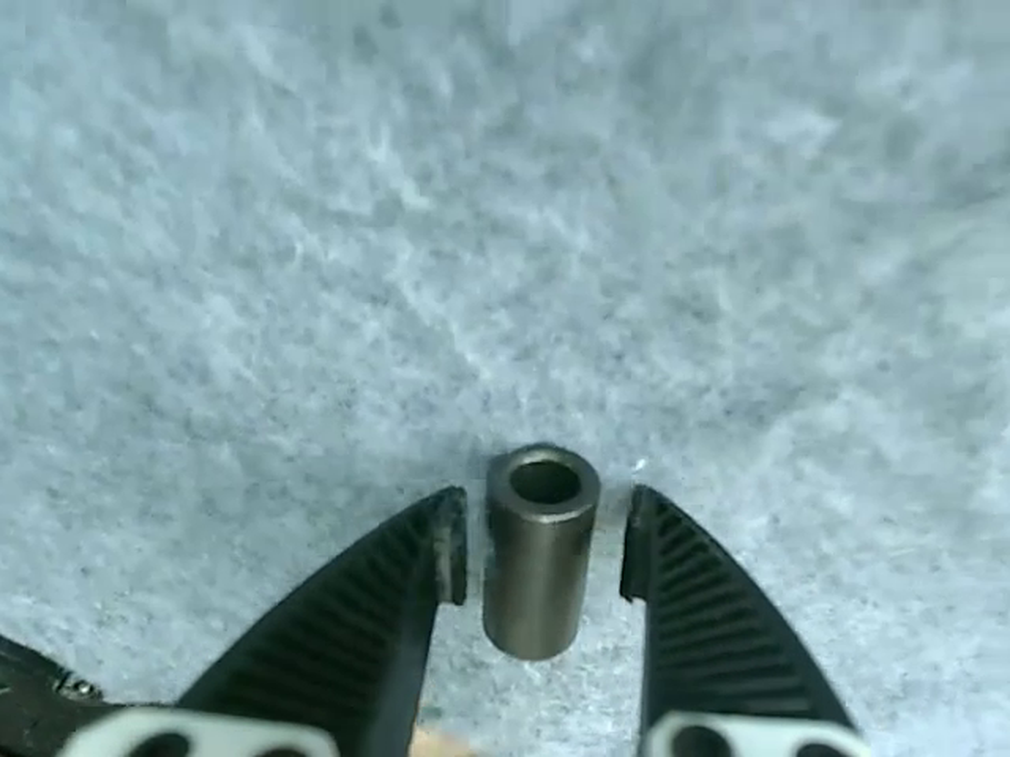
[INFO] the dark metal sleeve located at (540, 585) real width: 16 mm
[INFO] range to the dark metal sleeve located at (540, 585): 113 mm
